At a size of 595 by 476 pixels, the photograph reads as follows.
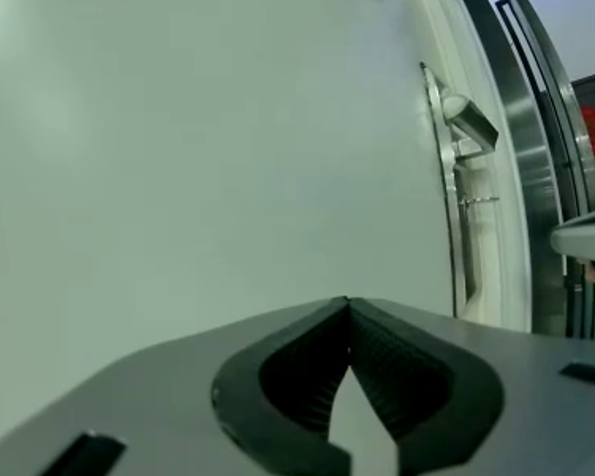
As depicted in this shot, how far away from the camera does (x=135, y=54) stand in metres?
0.087

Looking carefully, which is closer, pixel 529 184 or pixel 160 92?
pixel 160 92

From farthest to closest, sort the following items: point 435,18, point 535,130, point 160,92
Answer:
1. point 535,130
2. point 435,18
3. point 160,92

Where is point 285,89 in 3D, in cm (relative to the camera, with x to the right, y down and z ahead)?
(-1.1, -9.4, 13.4)

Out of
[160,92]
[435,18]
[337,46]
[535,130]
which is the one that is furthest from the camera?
[535,130]

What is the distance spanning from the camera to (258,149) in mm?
126

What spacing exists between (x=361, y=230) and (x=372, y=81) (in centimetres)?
14.0

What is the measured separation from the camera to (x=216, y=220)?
0.115m

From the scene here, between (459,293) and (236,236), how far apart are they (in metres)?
0.250

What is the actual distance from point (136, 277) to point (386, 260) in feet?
0.524

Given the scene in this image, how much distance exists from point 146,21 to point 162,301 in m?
0.138

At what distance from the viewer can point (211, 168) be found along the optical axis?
0.113 m

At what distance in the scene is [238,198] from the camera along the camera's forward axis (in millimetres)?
121

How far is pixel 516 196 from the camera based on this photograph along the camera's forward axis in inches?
10.85

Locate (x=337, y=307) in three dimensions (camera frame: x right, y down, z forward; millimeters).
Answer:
(17, 31, 104)

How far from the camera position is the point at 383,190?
18.1 centimetres

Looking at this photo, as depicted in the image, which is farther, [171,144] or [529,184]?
[529,184]

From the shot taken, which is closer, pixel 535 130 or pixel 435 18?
pixel 435 18

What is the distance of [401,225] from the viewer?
0.629 ft

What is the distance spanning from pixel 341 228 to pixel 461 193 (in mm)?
190

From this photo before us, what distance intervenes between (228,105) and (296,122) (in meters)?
0.044

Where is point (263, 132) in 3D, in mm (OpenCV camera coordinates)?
(-21, -59, 128)

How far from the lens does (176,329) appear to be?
0.342ft
